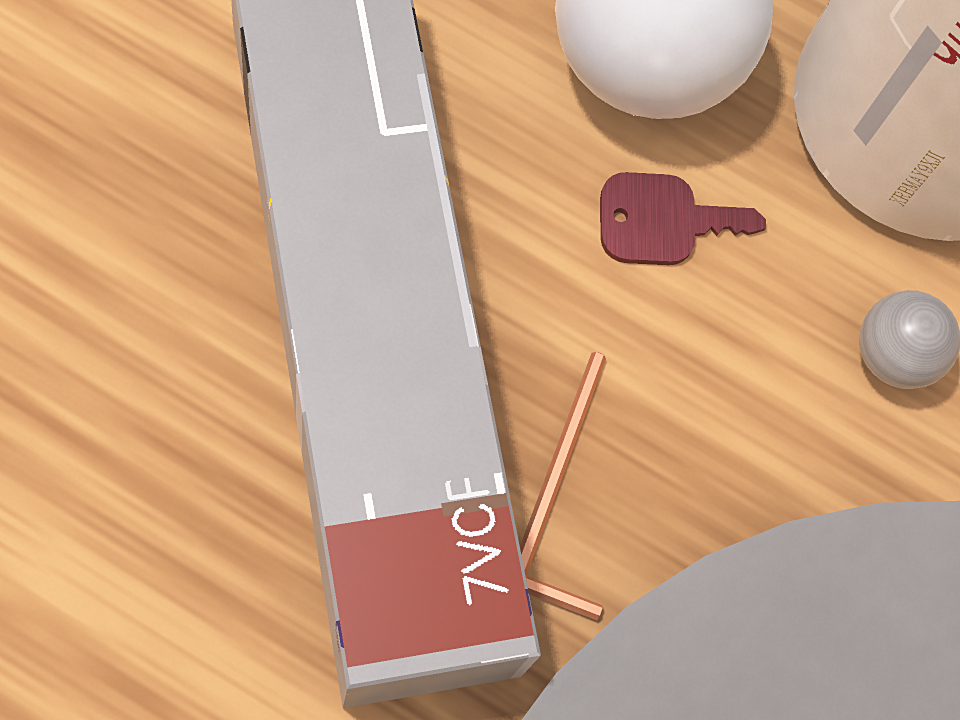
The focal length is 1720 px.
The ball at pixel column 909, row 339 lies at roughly 434 millimetres from the camera.
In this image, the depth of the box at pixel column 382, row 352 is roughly 404 millimetres.
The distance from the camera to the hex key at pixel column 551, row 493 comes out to 433 millimetres.
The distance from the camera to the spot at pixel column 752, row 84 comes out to 479 millimetres.
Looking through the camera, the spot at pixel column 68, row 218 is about 447 millimetres away.
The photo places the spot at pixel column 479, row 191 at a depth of 461 millimetres.
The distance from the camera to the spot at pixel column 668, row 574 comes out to 434 millimetres.
